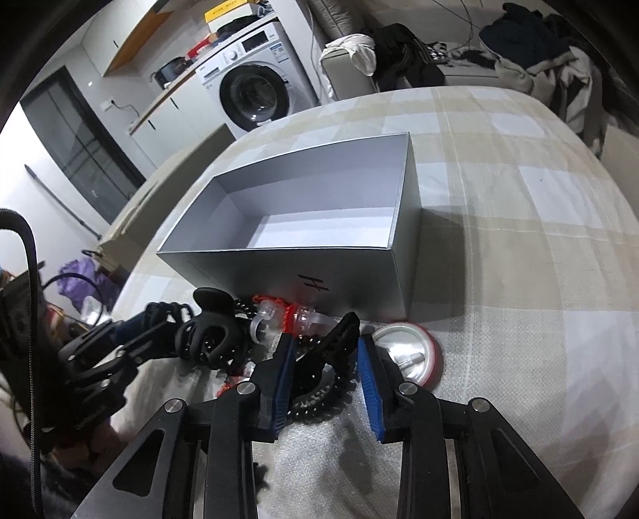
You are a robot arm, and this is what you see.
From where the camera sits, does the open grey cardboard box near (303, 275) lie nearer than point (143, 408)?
Yes
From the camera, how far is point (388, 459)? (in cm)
~9.3 cm
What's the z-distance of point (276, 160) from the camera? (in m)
~0.177 m
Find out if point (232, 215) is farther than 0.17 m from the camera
Yes
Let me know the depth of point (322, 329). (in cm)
~13.8 cm
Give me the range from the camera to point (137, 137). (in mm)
~1508 mm
